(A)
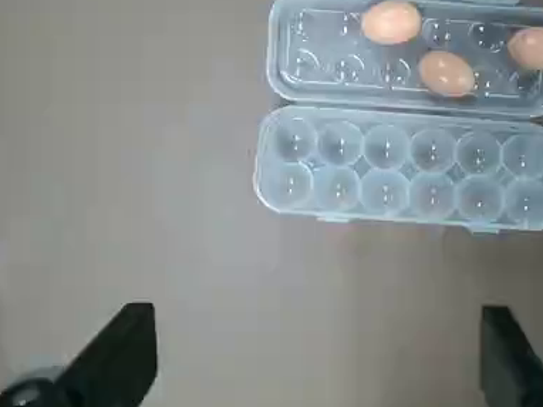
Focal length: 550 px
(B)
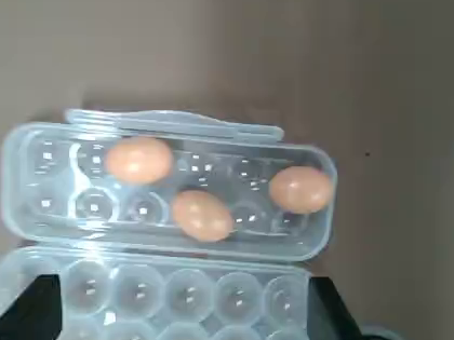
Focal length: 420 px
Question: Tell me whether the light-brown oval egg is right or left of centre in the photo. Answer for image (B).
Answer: Left

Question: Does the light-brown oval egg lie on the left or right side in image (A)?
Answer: Right

